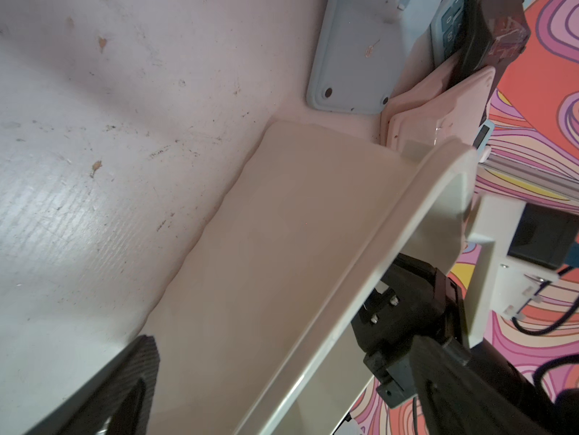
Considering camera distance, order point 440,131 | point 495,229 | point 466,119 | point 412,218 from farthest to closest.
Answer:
point 466,119
point 440,131
point 495,229
point 412,218

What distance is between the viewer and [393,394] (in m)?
0.17

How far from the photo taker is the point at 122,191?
0.16 meters

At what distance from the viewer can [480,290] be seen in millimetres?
161

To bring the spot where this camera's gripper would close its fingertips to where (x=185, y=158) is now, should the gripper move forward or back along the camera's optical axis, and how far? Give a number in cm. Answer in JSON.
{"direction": "forward", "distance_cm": 7.9}

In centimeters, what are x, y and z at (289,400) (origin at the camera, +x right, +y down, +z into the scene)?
(0.0, 7.9, 11.4)

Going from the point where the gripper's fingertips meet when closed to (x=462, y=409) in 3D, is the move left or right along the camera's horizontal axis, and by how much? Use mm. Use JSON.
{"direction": "right", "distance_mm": 46}

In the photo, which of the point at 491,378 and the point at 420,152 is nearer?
the point at 420,152

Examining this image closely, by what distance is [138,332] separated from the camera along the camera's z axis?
225 mm

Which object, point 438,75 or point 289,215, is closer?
point 289,215

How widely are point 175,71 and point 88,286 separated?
0.15 metres

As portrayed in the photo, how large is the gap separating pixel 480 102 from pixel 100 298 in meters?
0.44

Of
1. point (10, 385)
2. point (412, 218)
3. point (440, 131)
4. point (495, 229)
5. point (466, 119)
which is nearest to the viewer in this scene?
point (412, 218)

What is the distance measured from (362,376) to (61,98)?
0.33m

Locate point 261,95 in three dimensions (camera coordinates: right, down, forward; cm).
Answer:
(-2.1, -8.8, 18.7)

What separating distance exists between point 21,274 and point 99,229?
45mm

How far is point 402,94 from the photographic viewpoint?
0.920 feet

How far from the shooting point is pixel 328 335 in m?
0.10

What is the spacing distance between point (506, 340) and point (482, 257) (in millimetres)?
691

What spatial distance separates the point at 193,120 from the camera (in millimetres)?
167

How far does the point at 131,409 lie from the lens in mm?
74

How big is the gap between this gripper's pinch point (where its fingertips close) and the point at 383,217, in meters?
0.06

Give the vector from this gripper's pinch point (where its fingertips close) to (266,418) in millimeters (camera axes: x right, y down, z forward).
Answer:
(-14, 37, 17)

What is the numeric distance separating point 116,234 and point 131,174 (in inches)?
1.68

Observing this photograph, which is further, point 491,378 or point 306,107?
point 306,107

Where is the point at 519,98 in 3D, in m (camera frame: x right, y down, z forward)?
(0.517, -0.250, 0.524)

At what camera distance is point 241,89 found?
0.18 meters
